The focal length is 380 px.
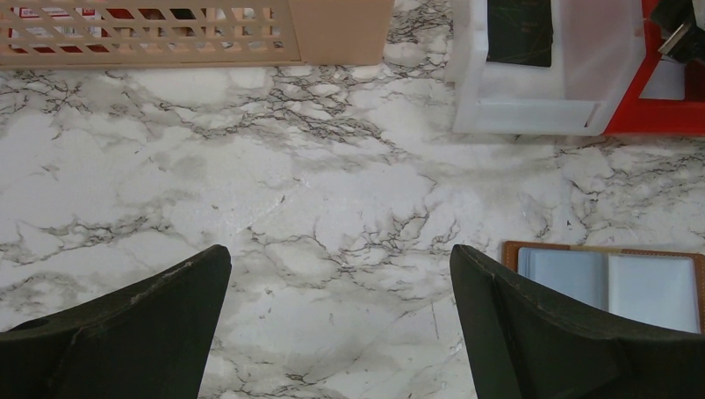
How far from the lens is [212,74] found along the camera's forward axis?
326mm

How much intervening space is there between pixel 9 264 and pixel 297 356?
23.8 centimetres

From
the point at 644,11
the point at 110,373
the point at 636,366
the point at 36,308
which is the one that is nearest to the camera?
the point at 636,366

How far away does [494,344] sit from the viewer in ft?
0.338

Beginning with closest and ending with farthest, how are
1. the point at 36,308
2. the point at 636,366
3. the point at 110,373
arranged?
1. the point at 636,366
2. the point at 110,373
3. the point at 36,308

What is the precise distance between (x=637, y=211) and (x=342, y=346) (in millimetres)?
276

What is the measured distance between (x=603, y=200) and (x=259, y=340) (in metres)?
0.310

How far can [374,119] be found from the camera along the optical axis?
1.064ft

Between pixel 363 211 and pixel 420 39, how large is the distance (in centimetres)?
16.0

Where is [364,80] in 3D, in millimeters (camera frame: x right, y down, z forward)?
(11, -102, 329)

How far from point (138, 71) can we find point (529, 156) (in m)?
0.341

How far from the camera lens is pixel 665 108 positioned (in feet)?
0.923

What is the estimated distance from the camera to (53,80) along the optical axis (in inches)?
12.67

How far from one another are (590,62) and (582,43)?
22mm

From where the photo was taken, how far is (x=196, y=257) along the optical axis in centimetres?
12.5

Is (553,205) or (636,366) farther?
(553,205)

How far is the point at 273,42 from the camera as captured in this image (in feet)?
0.971

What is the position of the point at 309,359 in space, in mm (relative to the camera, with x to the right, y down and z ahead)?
(-34, 125, 297)

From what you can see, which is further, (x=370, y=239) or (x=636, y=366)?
(x=370, y=239)

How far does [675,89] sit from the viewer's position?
0.330 metres

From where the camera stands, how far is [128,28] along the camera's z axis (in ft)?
0.927

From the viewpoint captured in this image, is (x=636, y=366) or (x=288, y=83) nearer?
(x=636, y=366)

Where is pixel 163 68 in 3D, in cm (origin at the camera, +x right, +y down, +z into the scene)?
(-16.0, -11.1, 32.6)
